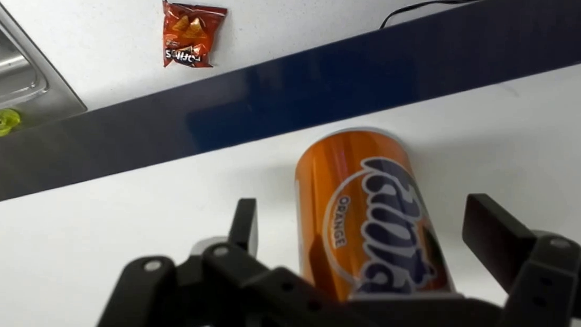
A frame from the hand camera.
Input: Distance of the pale cabinet floor at pixel (79, 257) from the lens, in inches? Digits only.
Output: 9.5
Input: Please report the distance between the lens and the can at pixel (364, 209). [inches] Digits only.
Output: 5.6
Input: How much farther from the viewer is pixel (81, 33) than pixel (147, 205), in inches? Digits only.
Output: 24.5
Input: Give an estimate of the distance between the pale cabinet floor at pixel (79, 257) and the can at pixel (364, 209). [inches] Digits only.
Output: 7.6
